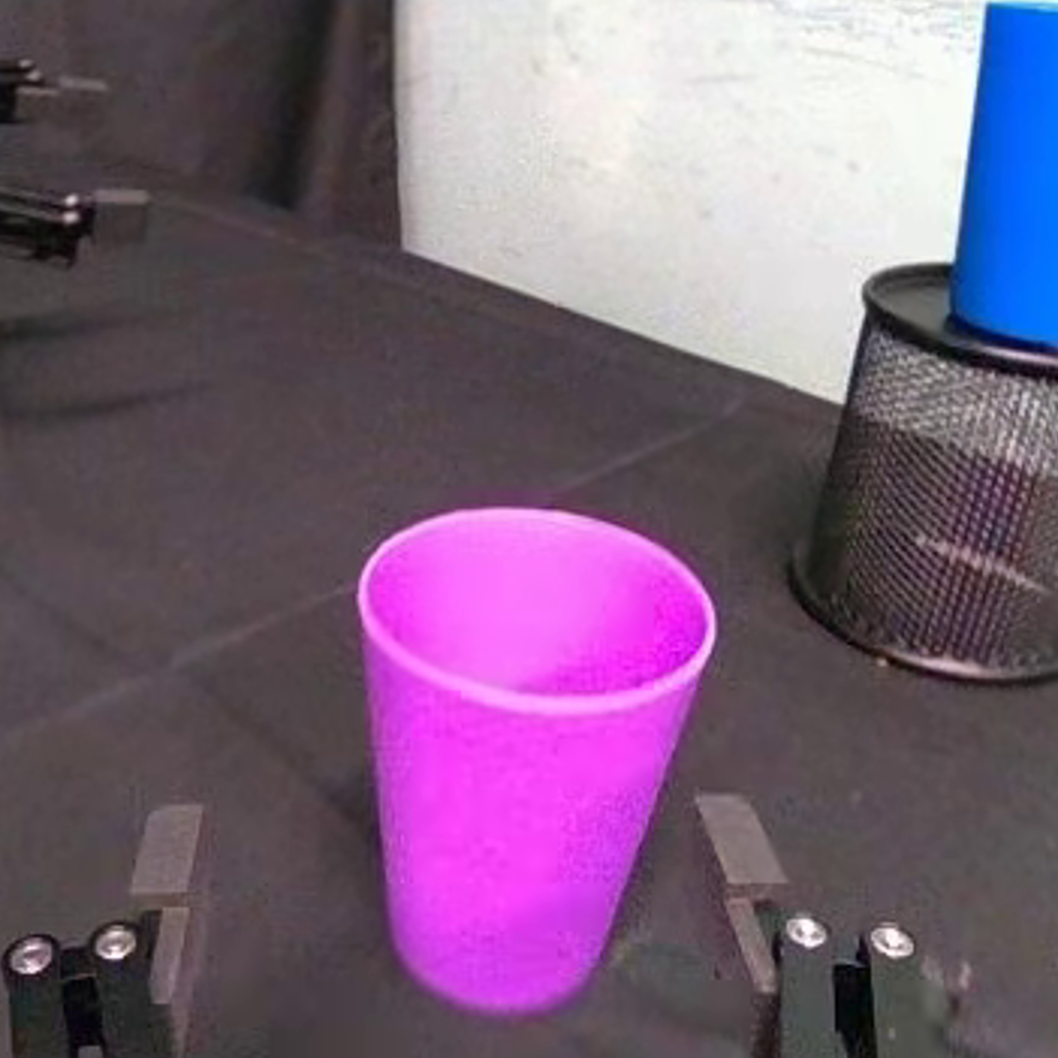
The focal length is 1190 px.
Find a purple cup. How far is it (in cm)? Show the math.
Pixel: (535, 637)
Opposite edges: (536, 510), (536, 1011)
Size in pixels = 1011 - 510 = 501 px
True size ≈ 9.6 cm
Distance = focal length · true size / size in pixels = 1190 · 9.6 / 501 = 22.8 cm
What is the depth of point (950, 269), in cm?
36.2
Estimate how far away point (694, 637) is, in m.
0.204
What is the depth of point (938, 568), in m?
0.326
